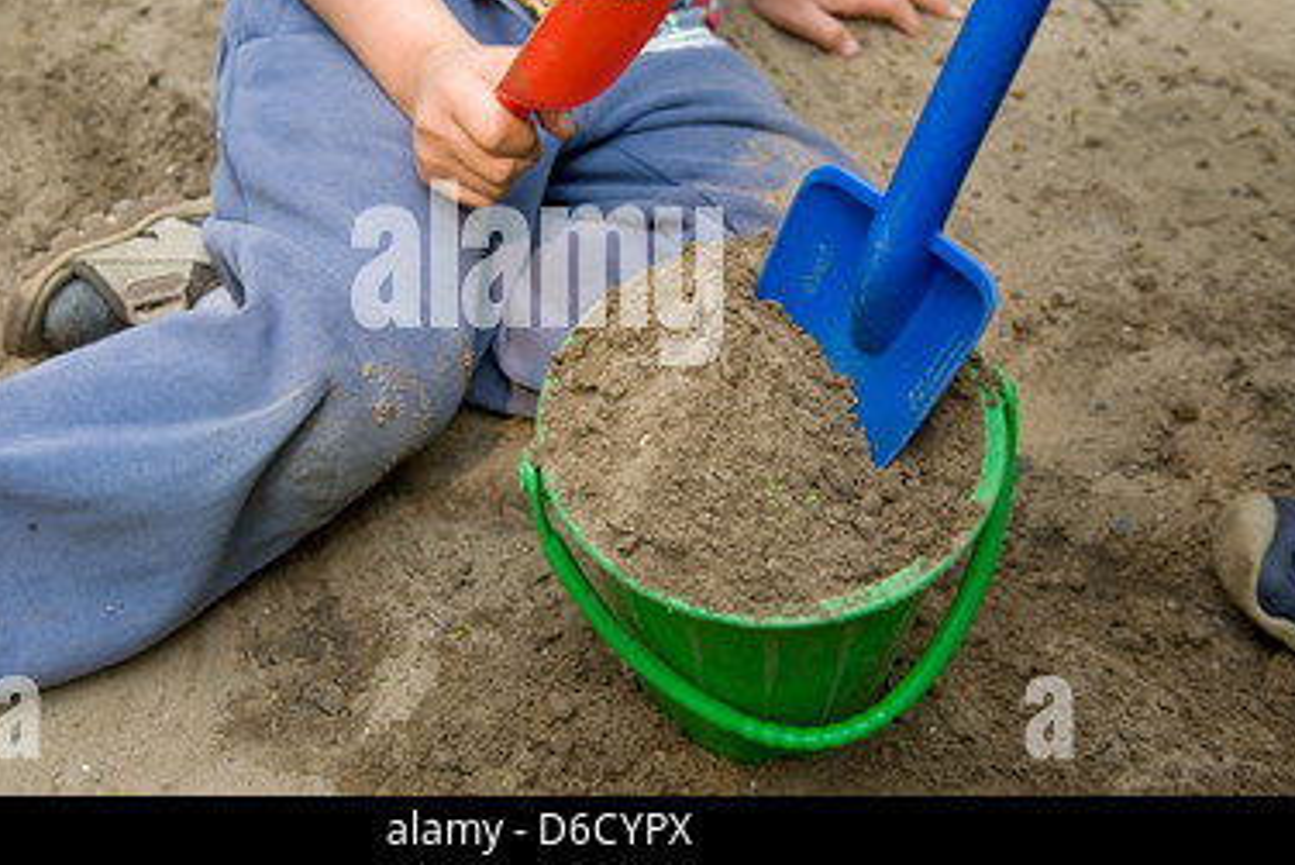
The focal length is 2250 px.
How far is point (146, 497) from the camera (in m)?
0.93
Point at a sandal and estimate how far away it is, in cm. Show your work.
Pixel: (111, 277)
Opposite edges: (5, 336), (211, 211)
Apparent span = sqrt((211 - 5)^2 + (336 - 211)^2) = 241 px
True span: about 11.5 cm
Depth = focal length * true span / apparent span = 2250 * 11.5 / 241 = 107.4 cm
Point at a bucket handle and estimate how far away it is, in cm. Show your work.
Pixel: (742, 718)
Opposite edges: (587, 618), (952, 653)
Apparent span = sqrt((952 - 587)^2 + (653 - 618)^2) = 367 px
True span: about 13.9 cm
Depth = focal length * true span / apparent span = 2250 * 13.9 / 367 = 85.2 cm
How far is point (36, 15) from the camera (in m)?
1.30
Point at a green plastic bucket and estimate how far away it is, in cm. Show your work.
Pixel: (786, 653)
Opposite edges: (621, 656), (986, 587)
Apparent span = sqrt((986 - 621)^2 + (656 - 587)^2) = 371 px
True span: about 14.1 cm
Depth = focal length * true span / apparent span = 2250 * 14.1 / 371 = 85.5 cm
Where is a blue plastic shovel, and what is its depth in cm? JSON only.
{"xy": [900, 239], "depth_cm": 86.2}
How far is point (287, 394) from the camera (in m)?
0.95
